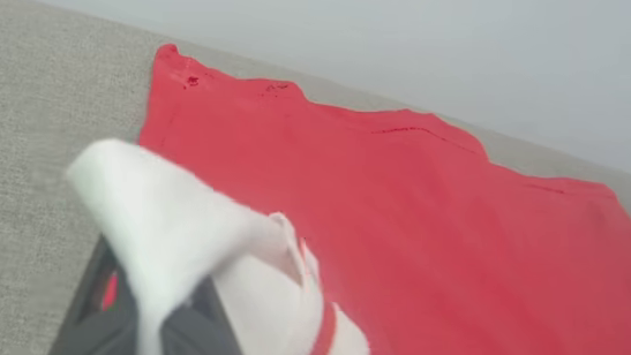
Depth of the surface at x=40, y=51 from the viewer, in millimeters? 314 mm
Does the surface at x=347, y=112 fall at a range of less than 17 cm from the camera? no
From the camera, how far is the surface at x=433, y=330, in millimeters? 276 mm
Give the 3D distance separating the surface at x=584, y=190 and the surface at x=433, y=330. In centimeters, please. 22.8 cm
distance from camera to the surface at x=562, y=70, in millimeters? 711 mm
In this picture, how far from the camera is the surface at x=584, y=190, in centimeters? 45.0 cm
